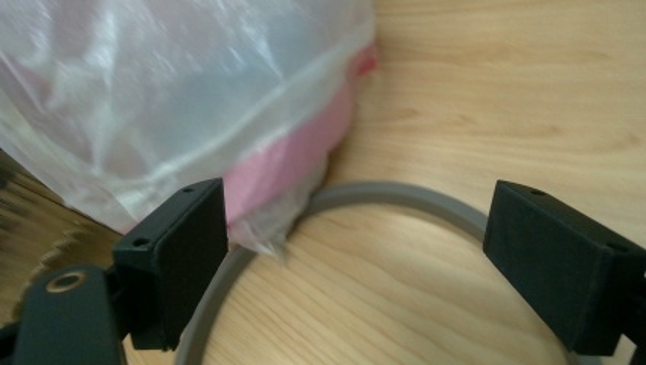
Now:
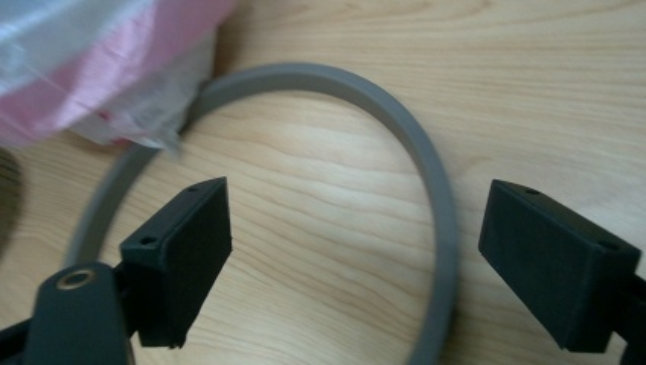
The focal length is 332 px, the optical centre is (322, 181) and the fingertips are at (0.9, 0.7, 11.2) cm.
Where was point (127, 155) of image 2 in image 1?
[234, 257]
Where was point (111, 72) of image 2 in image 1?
[244, 193]
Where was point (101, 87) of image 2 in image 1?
[234, 206]
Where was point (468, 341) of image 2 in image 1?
out of view
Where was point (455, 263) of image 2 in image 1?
out of view
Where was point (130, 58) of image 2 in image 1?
[260, 183]
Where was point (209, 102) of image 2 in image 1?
[317, 207]
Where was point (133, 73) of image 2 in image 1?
[261, 195]
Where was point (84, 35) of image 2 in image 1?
[224, 161]
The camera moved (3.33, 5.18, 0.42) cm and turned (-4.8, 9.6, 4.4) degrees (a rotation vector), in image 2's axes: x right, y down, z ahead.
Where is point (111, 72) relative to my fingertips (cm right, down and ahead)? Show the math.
Match in image 1: (244, 193)
Lens distortion: small
With the camera's turn undone = (244, 193) rotated by (4.8, -9.6, -4.4) degrees = (183, 174)
Parallax in y = 174 - 72 = 102 px
Pixels from centre = 174 - 181 = -7 px
Depth = (focal length * move down - pixels from centre * move ahead) / parallax = (332 * 5.18 - (-7) * 0.42) / 102 = (1719.76 - (-2.94)) / 102 = 1722.7 / 102 = 16.9 cm
Right of the camera ≈ -10.8 cm
Down from the camera ≈ -5.7 cm
From the fingertips = (right, down, depth) - fingertips = (-10.8, -5.7, 16.9) - (0.9, 0.7, 11.2) = (-11.7, -6.4, 5.7) cm
Between the fingers? no
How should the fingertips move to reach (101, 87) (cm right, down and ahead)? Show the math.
Match in image 1: (234, 206)
Lens distortion: small
With the camera's turn undone = (234, 206) rotated by (4.8, -9.6, -4.4) degrees = (173, 188)
Parallax in y = 188 - 87 = 101 px
Pixels from centre = 188 - 181 = 7 px
Depth = (focal length * move down - pixels from centre * move ahead) / parallax = (332 * 5.18 - 7 * 0.42) / 101 = (1719.76 - 2.94) / 101 = 1716.82 / 101 = 17.0 cm
Right of the camera = (x - centre x) * depth / focal length = (101 - 322) * 17.0 / 332 = -11.3 cm
Down from the camera = (y - centre y) * depth / focal length = (87 - 181) * 17.0 / 332 = -4.8 cm
From the fingertips = (right, down, depth) - fingertips = (-11.3, -4.8, 17.0) - (0.9, 0.7, 11.2) = (-12.2, -5.5, 5.8) cm
Between the fingers? no
